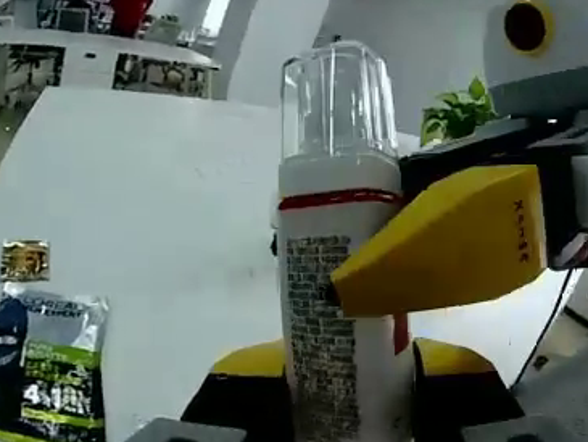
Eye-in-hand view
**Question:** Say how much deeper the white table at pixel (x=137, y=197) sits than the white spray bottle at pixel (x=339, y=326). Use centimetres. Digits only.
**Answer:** 38.3

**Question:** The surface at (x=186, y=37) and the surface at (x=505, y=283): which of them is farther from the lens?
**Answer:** surface at (x=186, y=37)

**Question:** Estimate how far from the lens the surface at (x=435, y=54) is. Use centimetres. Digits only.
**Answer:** 251.7

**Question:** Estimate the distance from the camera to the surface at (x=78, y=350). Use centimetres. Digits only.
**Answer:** 22.7

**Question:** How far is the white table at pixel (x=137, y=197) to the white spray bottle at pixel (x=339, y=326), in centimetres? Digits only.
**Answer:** 45.5

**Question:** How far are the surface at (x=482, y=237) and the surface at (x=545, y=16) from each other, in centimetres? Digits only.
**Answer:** 11.5

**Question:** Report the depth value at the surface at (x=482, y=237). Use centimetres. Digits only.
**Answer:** 5.8

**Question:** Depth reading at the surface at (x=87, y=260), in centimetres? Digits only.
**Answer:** 32.3

